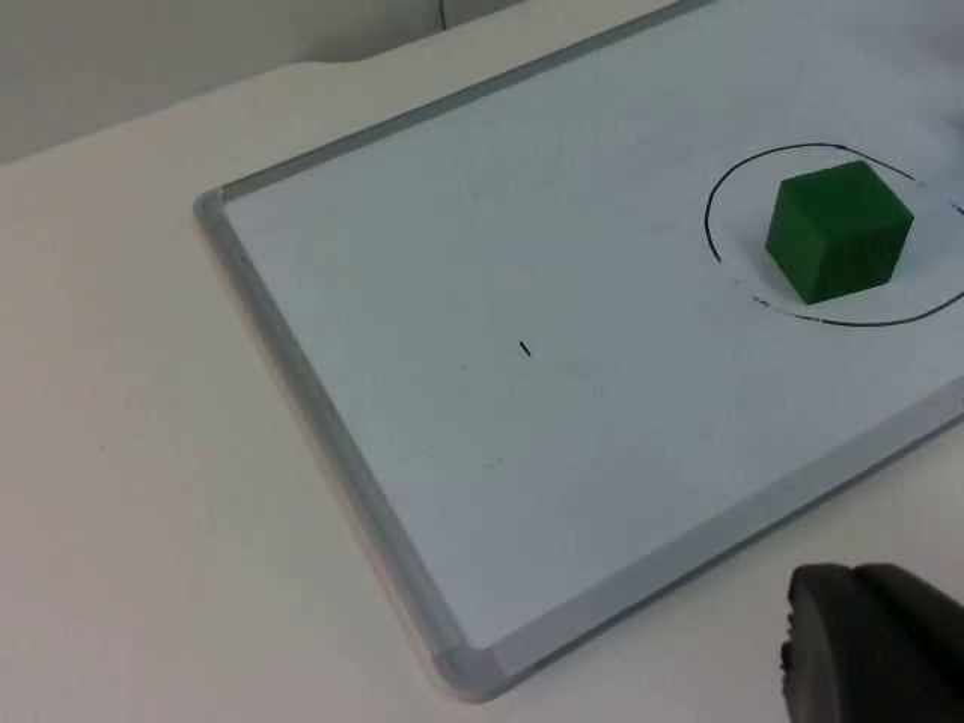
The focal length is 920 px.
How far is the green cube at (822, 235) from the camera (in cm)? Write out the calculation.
True size ~ 7.4 cm
Edges: (769, 250), (908, 212)
Size in pixels = sqrt((908 - 769)**2 + (250 - 212)**2) = 144 px
Depth = focal length * true size / size in pixels = 920 * 7.4 / 144 = 47.3 cm
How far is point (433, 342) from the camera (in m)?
0.521
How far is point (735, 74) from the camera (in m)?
0.654
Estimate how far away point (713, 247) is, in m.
0.546
